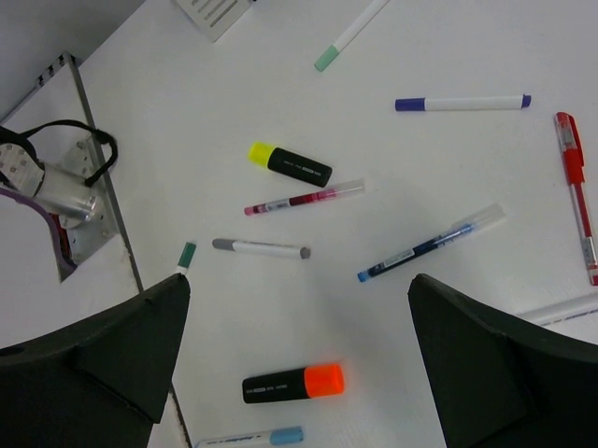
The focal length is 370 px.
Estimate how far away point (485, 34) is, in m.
0.36
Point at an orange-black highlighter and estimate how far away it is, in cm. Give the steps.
Position in the image: (314, 382)
Opposite edges: (291, 371), (295, 399)
Span in pixels = √((295 − 291)² + (399 − 371)²) = 28 px
True span ≈ 2.6 cm
Distance = focal length × true span ÷ span in pixels = 370 × 2.6 ÷ 28 = 34.4 cm
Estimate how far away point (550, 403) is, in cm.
6.5
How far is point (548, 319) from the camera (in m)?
0.28
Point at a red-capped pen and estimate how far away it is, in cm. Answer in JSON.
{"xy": [567, 133], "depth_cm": 30.8}
